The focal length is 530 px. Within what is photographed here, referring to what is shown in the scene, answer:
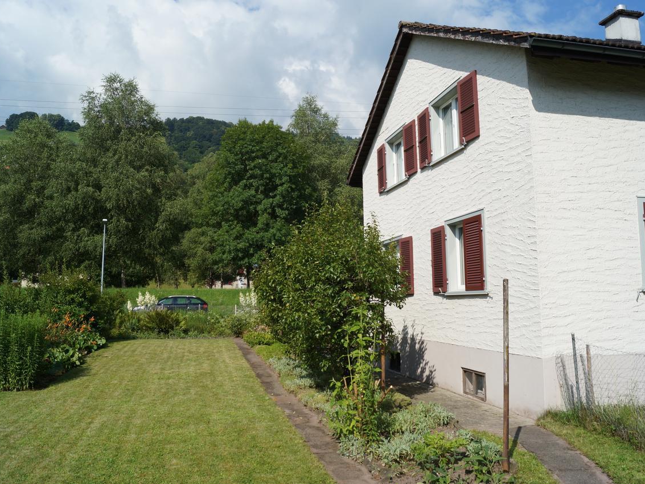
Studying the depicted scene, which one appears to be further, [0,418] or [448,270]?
[448,270]

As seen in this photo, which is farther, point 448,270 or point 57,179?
point 57,179

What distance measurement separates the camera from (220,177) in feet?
143

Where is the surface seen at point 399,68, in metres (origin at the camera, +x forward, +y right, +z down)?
(13.88, 2.01, -4.53)

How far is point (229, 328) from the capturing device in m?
24.0

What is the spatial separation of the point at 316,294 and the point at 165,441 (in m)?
3.33

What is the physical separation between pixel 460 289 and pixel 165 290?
106ft

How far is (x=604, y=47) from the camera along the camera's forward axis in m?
8.09

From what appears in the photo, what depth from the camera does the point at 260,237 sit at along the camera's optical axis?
1643 inches

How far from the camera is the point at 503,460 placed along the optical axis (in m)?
5.86

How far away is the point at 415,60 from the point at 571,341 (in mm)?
7762

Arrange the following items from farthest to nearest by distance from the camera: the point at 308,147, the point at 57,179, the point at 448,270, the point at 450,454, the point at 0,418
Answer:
the point at 308,147, the point at 57,179, the point at 448,270, the point at 0,418, the point at 450,454

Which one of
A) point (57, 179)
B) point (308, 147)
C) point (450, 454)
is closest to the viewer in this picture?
point (450, 454)

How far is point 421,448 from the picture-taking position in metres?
5.69

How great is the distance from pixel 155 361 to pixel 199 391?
520 cm

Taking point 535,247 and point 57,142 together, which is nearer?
point 535,247

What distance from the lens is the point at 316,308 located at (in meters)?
9.08

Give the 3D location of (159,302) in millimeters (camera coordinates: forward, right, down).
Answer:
(30865, -9537, 3517)

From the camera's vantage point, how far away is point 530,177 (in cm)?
822

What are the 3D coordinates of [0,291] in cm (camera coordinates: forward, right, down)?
(1464, -901, 139)

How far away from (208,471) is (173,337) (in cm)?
1785

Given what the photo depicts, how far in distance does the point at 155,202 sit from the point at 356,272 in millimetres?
36524

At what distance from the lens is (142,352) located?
18.0 m
